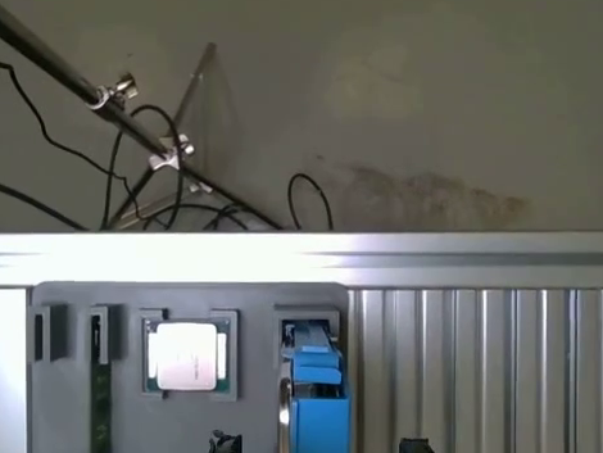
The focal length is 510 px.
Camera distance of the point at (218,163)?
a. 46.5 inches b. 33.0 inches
a
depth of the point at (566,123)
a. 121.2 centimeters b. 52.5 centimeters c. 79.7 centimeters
a
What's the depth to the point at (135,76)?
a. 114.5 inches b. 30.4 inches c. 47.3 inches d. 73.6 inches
c
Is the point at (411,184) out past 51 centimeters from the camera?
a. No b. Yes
b
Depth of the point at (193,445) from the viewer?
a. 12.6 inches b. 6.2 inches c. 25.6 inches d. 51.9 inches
a
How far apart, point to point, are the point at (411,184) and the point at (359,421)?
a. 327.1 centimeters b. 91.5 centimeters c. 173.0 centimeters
b
